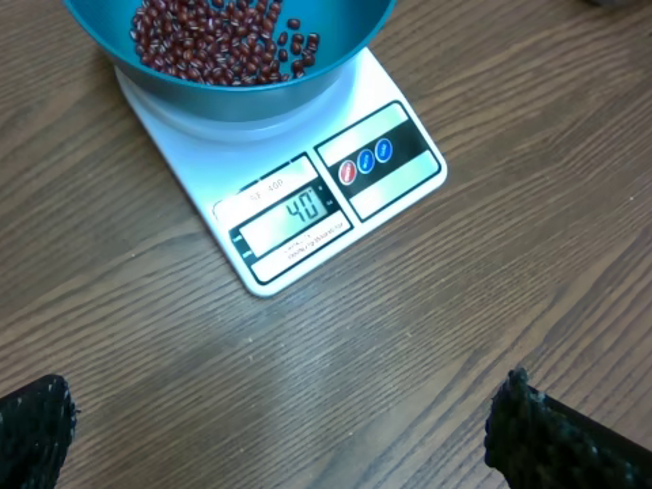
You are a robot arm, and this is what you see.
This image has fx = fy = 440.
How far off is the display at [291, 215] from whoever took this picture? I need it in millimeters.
approximately 264 millimeters
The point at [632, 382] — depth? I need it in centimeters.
approximately 30.1 centimeters
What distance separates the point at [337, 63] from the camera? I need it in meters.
approximately 0.196 meters
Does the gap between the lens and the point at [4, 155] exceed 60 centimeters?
no
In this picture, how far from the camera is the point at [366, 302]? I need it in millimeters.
approximately 279 millimeters
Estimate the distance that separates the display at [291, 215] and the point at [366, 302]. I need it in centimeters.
approximately 7.2 centimeters
